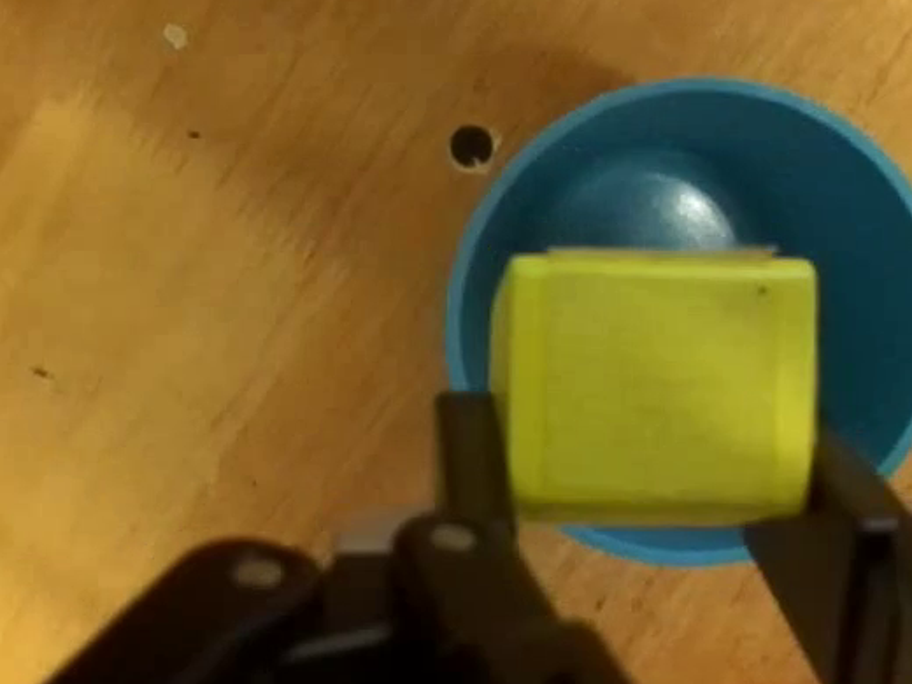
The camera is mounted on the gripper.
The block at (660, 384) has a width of 38 millimetres.
